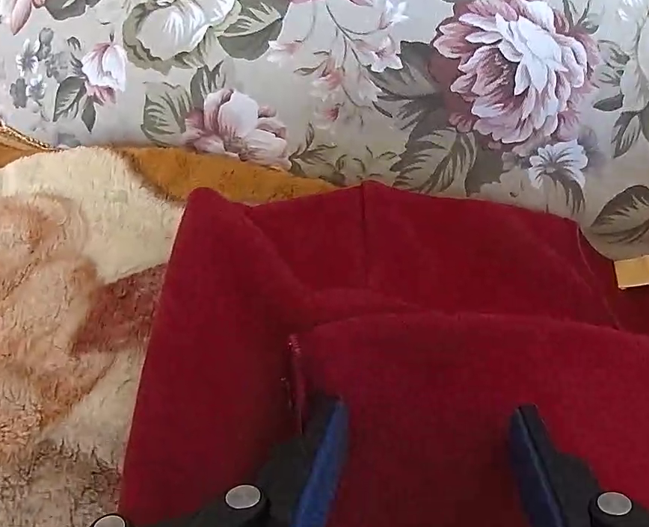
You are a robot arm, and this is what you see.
distance from the point at (42, 311) to the point at (130, 133)? Give it in cm. Leave out the unit.
13.6
Tell me how far into the scene the point at (183, 467) sits, measured from the camera. Give it in cm. Leave out the unit.
10.1
When you look at this picture and think about how far things are from the camera, which would you say is nearer, the point at (554, 66) or the point at (453, 361)?
point at (453, 361)
which of the point at (130, 133) and the point at (385, 427) does the camera see from farther away
point at (130, 133)
From this vantage point, how far off is the point at (153, 4)? Give it in cm. Leave out the unit.
21.6
Distance, the point at (153, 4) to the point at (453, 361)? Give it in cm. Leave out the unit.
23.7
What's the z-distance of the point at (42, 311) from the camera? Give it in cm. Leave out the unit.
15.0
So how far is the point at (554, 66) from the point at (183, 467)? Give it in cm. Leave out the unit.
22.8
